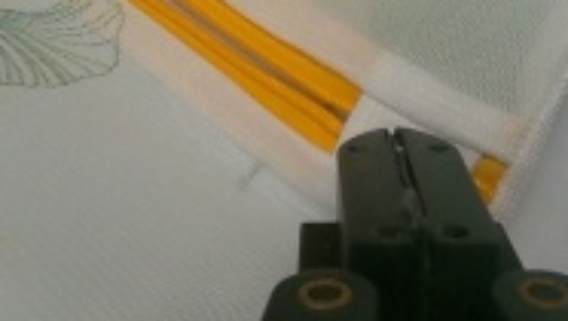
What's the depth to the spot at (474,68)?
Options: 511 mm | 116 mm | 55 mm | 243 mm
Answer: 116 mm
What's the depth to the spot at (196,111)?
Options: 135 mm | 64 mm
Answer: 135 mm
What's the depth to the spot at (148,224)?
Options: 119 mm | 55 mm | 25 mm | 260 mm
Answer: 119 mm
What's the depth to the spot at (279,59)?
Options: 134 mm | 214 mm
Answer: 134 mm
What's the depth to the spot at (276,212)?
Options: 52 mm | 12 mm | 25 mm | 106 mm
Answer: 106 mm
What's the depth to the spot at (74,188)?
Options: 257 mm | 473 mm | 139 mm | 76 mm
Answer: 139 mm
